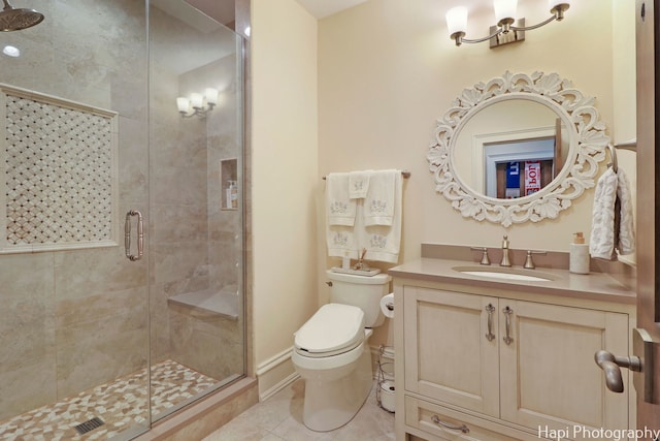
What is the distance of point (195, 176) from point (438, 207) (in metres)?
1.77

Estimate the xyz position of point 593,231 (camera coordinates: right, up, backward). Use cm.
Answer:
(106, -5, -127)

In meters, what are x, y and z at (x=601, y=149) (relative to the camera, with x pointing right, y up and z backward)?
(1.35, 0.35, -1.57)

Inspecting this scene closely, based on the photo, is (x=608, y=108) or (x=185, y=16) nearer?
(x=608, y=108)

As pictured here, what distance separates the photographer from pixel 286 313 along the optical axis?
2205 mm

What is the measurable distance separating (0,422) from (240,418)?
1241 millimetres

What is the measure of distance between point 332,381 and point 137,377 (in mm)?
1395

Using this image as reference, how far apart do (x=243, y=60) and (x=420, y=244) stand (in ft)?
5.34

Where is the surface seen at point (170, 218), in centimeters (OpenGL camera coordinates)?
(-119, 2, -235)

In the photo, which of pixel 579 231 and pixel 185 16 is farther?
pixel 185 16

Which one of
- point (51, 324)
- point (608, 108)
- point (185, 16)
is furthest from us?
point (185, 16)

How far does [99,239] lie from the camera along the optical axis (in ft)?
6.84

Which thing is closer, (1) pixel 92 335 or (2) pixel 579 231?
(2) pixel 579 231

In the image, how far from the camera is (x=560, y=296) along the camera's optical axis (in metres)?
1.22

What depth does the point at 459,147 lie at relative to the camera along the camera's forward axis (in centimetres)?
193

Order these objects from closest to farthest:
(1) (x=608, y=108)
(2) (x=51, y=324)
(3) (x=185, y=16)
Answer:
(1) (x=608, y=108)
(2) (x=51, y=324)
(3) (x=185, y=16)

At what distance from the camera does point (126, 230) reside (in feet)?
6.10

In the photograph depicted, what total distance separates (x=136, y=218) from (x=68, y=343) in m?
0.85

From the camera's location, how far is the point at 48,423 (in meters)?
1.69

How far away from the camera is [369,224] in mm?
2096

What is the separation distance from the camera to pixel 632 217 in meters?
1.20

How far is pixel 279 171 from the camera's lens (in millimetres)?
2162

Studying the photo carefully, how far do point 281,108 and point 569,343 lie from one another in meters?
2.01
